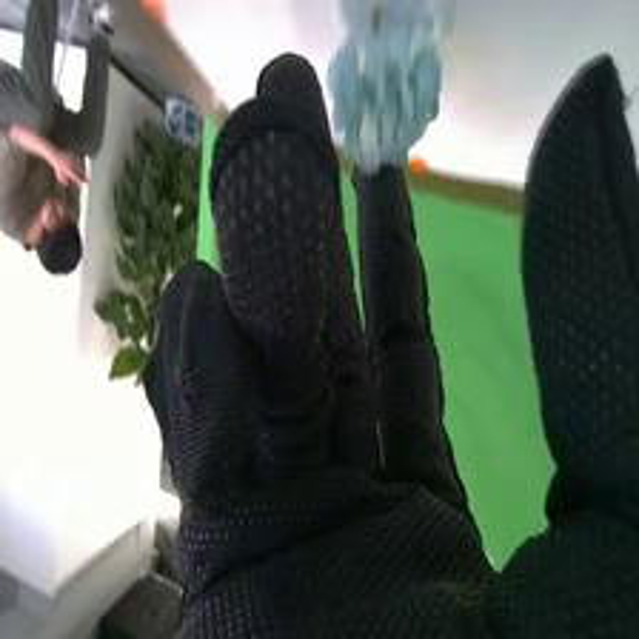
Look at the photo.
What depth would a depth sensor at the camera report for the spot at [112, 560]?
[A] 5.33 metres [B] 1.32 metres [C] 2.65 metres [D] 0.65 metres
=> [C]
What depth would a depth sensor at the camera report for the spot at [61, 195]?
[A] 15.66 metres [B] 7.60 metres [C] 3.69 metres [D] 1.79 metres
=> [D]
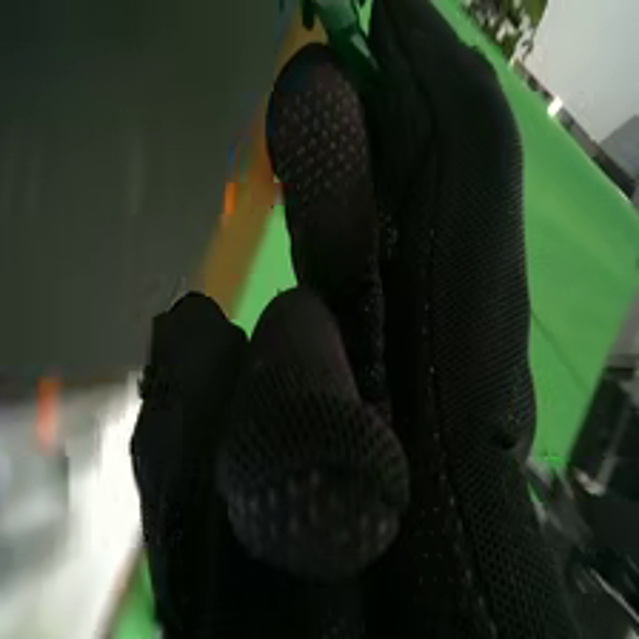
What depth would a depth sensor at the camera report for the spot at [69, 560]?
[A] 0.46 metres [B] 0.74 metres [C] 0.29 metres [D] 1.18 metres
=> [C]
What depth would a depth sensor at the camera report for the spot at [243, 126]?
[A] 0.30 metres [B] 0.16 metres [C] 0.09 metres
=> [A]
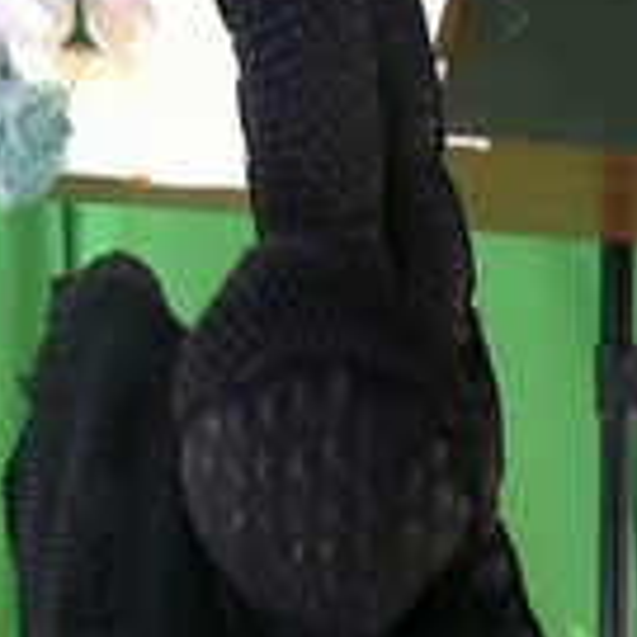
What depth would a depth sensor at the camera report for the spot at [578, 483]?
[A] 7.86 metres [B] 4.17 metres [C] 2.21 metres [D] 1.17 metres
=> [D]
What depth would a depth sensor at the camera report for the blue flower at [16, 134]?
[A] 0.42 metres [B] 1.50 metres [C] 0.22 metres [D] 0.79 metres
=> [C]
